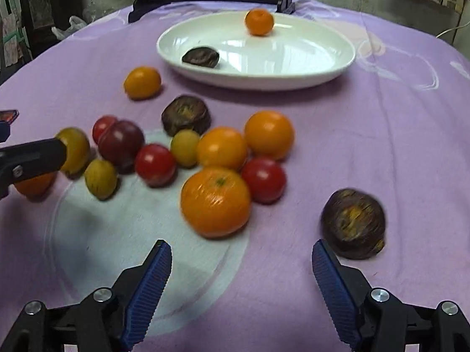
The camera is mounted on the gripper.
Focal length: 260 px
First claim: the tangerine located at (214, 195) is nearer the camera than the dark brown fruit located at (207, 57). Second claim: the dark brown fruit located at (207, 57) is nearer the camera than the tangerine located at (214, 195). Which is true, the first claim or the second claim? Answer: the first claim
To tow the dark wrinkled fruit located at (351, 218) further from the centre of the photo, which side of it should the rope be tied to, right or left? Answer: right
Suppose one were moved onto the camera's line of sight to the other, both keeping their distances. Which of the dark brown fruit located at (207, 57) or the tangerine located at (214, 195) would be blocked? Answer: the dark brown fruit
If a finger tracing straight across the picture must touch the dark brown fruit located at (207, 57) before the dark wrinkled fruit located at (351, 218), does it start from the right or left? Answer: left
